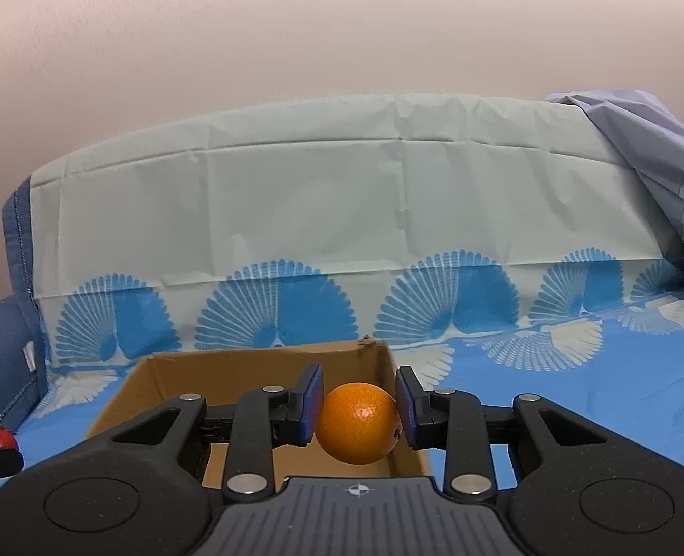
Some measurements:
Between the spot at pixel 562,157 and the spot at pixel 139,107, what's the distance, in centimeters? 88.2 centimeters
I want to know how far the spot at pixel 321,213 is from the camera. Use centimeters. 60.8 centimeters
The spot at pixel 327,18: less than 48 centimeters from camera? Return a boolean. false
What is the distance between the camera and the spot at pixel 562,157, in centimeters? 63.2 centimeters
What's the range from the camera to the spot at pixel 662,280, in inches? 25.8 inches
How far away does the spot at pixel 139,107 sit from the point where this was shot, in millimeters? 683 millimeters
